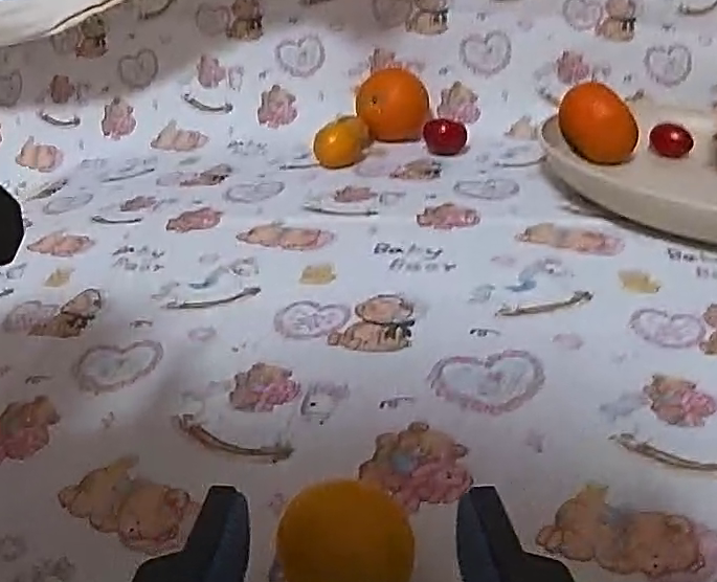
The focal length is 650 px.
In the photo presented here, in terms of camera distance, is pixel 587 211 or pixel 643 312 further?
pixel 587 211

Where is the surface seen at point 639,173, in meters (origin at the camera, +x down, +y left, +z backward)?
(-0.070, -0.162, -0.343)

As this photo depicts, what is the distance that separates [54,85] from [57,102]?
0.015 meters

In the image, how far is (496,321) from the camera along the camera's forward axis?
227mm

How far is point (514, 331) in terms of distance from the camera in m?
0.222

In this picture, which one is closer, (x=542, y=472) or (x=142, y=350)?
(x=542, y=472)

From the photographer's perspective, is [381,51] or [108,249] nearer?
[108,249]

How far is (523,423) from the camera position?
17.9cm

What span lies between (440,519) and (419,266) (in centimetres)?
13.6

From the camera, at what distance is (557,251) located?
0.272m

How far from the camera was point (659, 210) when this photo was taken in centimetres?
26.0

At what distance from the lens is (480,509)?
0.102m

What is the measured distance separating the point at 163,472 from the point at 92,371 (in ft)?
0.218

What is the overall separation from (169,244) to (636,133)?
265 millimetres

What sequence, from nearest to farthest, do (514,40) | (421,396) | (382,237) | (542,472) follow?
(542,472) → (421,396) → (382,237) → (514,40)

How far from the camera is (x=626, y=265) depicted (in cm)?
25.8

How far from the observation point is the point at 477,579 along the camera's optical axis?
93 millimetres

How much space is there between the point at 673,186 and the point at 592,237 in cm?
8.4

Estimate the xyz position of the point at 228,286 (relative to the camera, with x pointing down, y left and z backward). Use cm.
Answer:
(-0.2, 5.5, -26.7)

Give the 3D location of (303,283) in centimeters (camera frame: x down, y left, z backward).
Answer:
(-0.3, 2.3, -26.3)

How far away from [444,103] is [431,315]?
25.7cm

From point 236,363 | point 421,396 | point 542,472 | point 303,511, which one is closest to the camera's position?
point 303,511

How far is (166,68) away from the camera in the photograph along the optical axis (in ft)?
1.522
